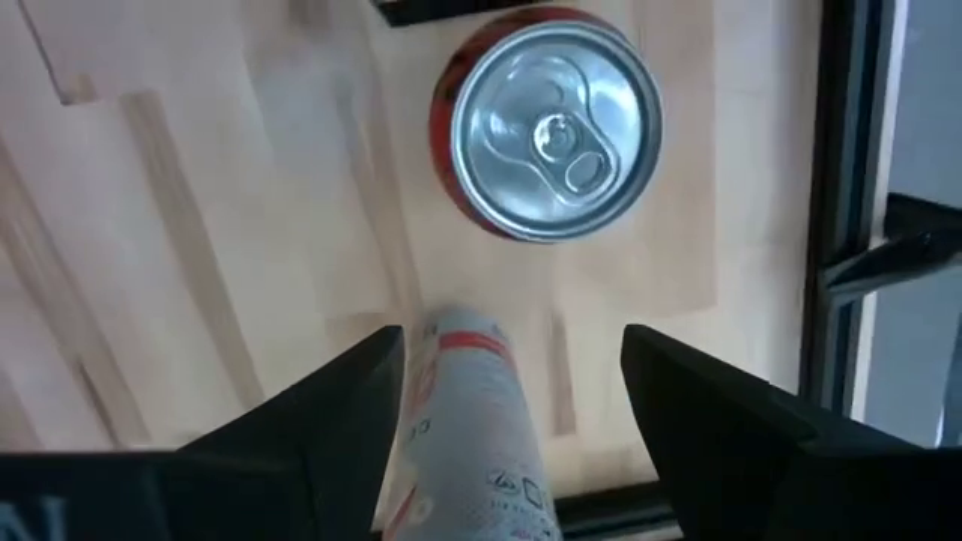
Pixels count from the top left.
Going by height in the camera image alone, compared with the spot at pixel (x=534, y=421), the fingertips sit higher.
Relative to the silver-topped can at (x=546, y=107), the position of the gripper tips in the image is lower.
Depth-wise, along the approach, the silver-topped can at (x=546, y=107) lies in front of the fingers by 0.034 m.
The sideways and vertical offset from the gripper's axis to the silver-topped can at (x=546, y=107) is 0.006 m to the right and 0.050 m up.
